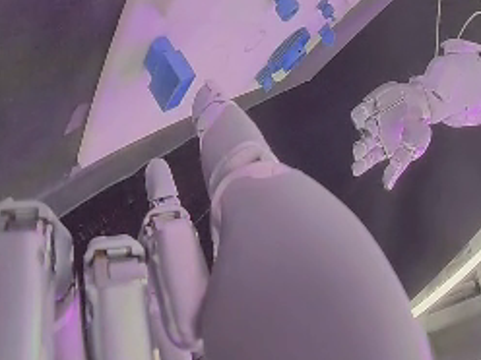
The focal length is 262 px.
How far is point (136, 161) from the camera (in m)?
0.264
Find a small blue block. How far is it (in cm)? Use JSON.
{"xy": [167, 60], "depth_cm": 11.6}
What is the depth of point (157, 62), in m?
0.119
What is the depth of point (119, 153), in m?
0.216
